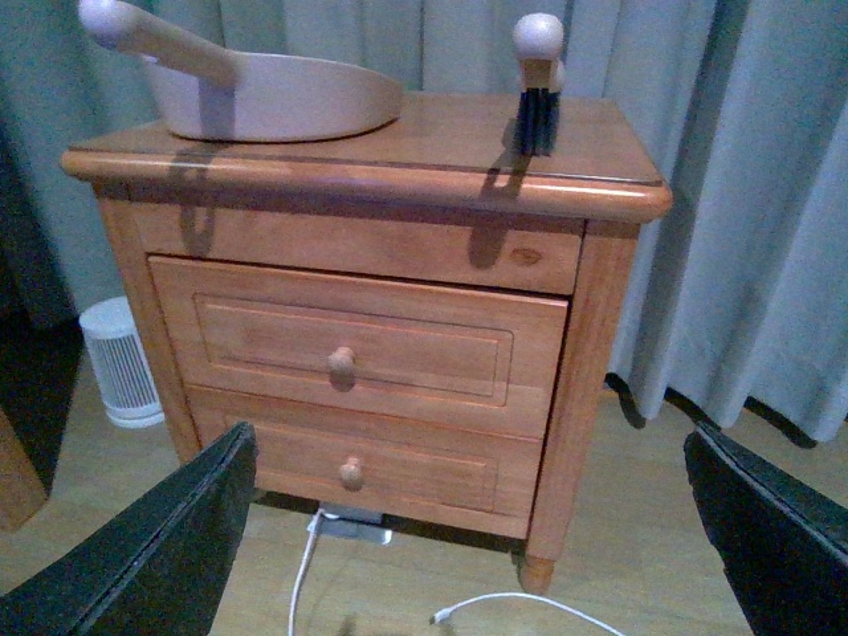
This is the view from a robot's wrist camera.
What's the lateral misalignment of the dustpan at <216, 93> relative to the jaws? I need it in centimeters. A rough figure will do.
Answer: Left 17 centimeters.
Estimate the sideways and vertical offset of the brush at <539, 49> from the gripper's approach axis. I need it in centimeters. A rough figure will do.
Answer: Right 6 centimeters, up 5 centimeters.
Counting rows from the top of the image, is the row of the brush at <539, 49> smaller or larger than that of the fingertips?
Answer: Smaller.
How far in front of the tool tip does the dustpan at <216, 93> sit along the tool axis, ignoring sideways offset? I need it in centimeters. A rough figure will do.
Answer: 37 centimeters.
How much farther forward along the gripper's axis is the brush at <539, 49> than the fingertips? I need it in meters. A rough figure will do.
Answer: 0.30 meters.
